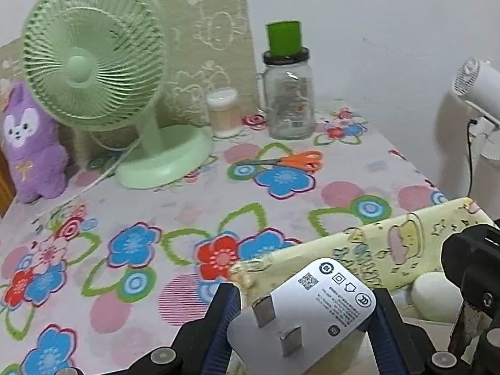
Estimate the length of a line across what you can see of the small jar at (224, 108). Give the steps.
True size: about 8.2 cm
Edge pixels: (220, 89), (230, 136)
Size in the image = sqrt((230 - 220)^2 + (136 - 89)^2) = 48 px
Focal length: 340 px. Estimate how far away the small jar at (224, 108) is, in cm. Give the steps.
Depth = focal length * true size / size in the image = 340 * 8.2 / 48 = 58.1 cm
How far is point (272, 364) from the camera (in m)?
0.090
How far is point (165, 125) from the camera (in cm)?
59.7
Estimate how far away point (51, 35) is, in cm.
27.4
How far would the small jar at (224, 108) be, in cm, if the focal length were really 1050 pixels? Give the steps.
Depth = focal length * true size / size in the image = 1050 * 8.2 / 48 = 179.4 cm
